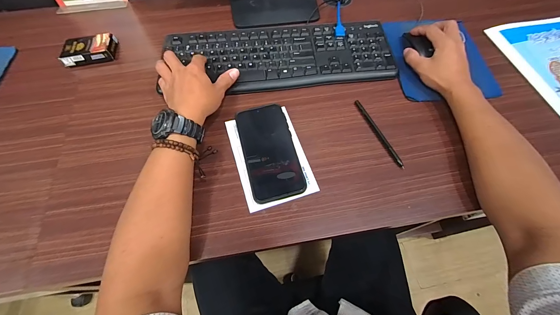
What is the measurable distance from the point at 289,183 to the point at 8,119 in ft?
1.65

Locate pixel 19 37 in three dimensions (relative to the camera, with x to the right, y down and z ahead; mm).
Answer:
(-552, -255, 520)

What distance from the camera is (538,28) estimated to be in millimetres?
518

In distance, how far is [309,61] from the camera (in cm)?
45.6

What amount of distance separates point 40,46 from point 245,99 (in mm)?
449

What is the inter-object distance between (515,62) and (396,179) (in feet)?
1.28

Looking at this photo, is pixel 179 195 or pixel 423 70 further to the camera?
pixel 423 70

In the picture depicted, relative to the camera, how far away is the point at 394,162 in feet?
1.26

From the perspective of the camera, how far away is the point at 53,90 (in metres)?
0.45

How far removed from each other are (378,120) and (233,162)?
0.828ft

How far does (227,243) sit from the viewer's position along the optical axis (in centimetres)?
33.7

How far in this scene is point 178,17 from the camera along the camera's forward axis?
1.802 ft

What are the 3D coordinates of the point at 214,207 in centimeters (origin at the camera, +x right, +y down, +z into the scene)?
(-9.5, 7.2, 35.4)

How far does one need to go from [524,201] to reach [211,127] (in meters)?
0.45

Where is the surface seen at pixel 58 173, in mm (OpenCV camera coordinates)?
(-345, 24, 381)

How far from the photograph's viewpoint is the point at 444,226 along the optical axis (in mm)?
995

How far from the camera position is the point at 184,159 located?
31.6 cm

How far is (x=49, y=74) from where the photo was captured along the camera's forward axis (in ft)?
1.53

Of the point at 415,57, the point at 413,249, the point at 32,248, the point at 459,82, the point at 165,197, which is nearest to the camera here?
the point at 165,197

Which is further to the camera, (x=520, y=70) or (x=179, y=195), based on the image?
(x=520, y=70)

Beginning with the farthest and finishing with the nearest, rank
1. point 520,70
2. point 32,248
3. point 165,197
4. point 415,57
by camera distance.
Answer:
point 520,70 > point 415,57 > point 32,248 > point 165,197

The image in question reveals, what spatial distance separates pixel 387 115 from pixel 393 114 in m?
0.01

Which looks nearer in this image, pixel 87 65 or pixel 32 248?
pixel 32 248
